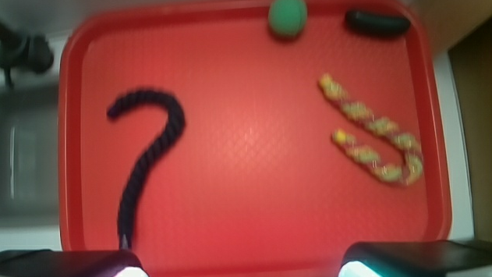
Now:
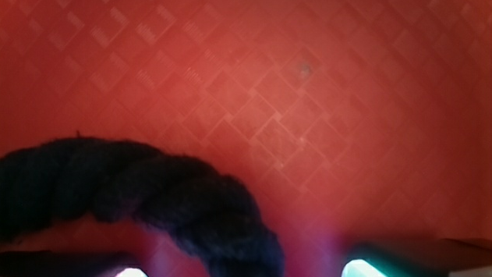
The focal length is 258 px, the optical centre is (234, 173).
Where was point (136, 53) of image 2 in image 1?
[153, 75]
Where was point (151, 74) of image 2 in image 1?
[156, 79]
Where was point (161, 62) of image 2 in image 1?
[158, 76]
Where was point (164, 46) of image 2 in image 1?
[159, 73]
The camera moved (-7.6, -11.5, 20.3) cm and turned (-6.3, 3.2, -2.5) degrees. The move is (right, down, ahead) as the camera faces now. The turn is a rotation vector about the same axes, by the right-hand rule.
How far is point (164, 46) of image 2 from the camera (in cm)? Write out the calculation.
In image 1: (159, 73)
Lens distortion: small
Without the rotation = (159, 73) rotated by (6.3, -3.2, 2.5) degrees = (144, 33)
Parallax in x = 144 - 164 = -20 px
Pixels from centre = 144 - 234 = -90 px
Depth = (focal length * move right - pixels from centre * move ahead) / parallax = (258 * (-7.6) - (-90) * 20.3) / (-20) = (-1960.8 - (-1827)) / (-20) = -133.8 / (-20) = 6.7 cm
